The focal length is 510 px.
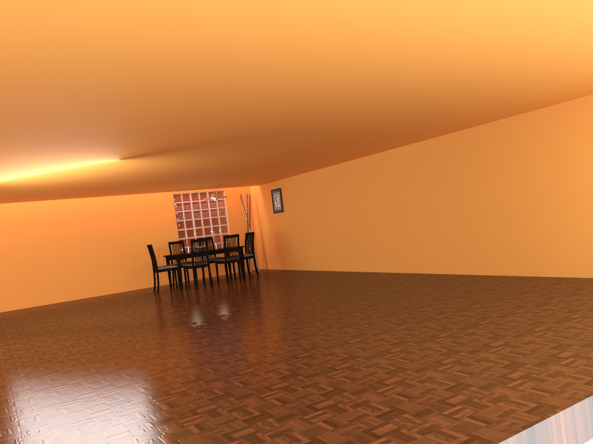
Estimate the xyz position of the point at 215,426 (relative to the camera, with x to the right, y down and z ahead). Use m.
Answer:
(-0.36, 0.91, 2.28)

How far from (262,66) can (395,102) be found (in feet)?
5.34

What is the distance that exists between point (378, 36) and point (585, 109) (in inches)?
128

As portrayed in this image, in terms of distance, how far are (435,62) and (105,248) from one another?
24.8 ft

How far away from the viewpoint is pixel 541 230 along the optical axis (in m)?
5.30

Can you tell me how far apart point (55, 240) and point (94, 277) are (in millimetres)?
908

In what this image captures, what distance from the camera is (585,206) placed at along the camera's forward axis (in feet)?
16.1

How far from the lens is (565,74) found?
381 cm

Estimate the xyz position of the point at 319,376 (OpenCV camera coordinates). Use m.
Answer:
(0.13, 0.85, 2.83)

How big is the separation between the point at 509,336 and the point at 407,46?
73.2 inches

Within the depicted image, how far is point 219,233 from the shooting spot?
34.0 ft

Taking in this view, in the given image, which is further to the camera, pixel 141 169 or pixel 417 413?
pixel 141 169

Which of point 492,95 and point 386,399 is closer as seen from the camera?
point 386,399

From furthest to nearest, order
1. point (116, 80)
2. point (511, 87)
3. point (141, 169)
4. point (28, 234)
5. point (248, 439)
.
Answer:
point (28, 234) → point (141, 169) → point (511, 87) → point (116, 80) → point (248, 439)

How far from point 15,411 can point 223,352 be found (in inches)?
52.4

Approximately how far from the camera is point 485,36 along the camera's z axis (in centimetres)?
270

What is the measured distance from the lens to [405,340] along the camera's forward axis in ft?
11.1

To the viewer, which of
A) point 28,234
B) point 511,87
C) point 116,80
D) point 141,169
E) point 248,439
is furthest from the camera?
point 28,234

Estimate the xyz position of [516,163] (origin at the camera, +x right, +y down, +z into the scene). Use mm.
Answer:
(2341, -626, 5471)

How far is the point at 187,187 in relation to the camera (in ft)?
29.6

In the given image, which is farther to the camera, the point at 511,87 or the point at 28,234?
the point at 28,234

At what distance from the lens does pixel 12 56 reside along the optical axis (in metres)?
2.21

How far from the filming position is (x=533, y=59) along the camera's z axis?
3279 mm
